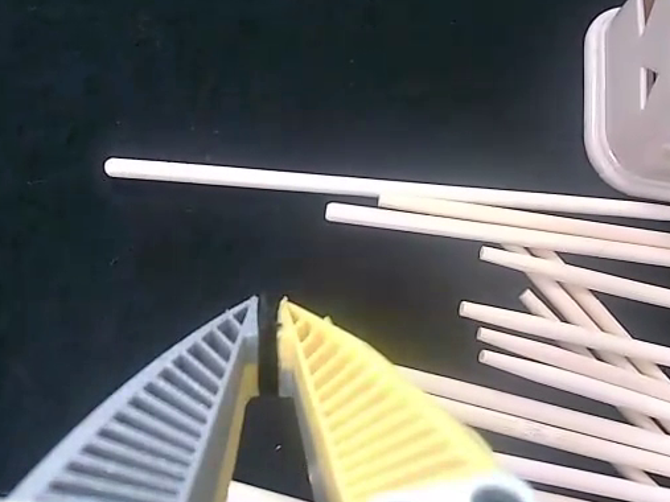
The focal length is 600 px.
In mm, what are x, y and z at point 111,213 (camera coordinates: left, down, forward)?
(69, -12, 184)

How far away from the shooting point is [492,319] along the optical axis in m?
0.186

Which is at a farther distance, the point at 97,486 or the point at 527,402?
the point at 527,402

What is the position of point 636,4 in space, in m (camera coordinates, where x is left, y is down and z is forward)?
(-0.097, -0.079, 0.191)

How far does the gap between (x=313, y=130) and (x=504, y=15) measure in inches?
3.35

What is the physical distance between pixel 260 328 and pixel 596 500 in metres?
0.119

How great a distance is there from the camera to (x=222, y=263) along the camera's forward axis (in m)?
0.184

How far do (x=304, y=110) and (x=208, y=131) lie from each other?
33mm

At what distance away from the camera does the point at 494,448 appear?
17.7 cm

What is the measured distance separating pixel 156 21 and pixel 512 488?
18.5 centimetres

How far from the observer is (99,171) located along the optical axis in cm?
18.7

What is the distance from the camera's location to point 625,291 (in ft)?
0.634

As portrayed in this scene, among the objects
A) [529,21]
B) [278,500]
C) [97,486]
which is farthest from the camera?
[529,21]

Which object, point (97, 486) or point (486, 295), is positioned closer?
point (97, 486)

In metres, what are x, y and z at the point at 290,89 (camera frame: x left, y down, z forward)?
(0.015, -0.055, 0.201)

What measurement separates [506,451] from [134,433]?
12.2cm

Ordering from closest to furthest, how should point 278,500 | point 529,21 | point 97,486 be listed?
point 97,486 < point 278,500 < point 529,21

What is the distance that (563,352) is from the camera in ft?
0.607

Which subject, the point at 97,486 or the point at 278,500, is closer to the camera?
the point at 97,486

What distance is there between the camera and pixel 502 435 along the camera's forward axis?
17.8 cm

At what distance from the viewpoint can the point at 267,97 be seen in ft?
0.655

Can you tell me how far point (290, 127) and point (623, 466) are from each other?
14.5 cm

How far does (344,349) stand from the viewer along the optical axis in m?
0.118
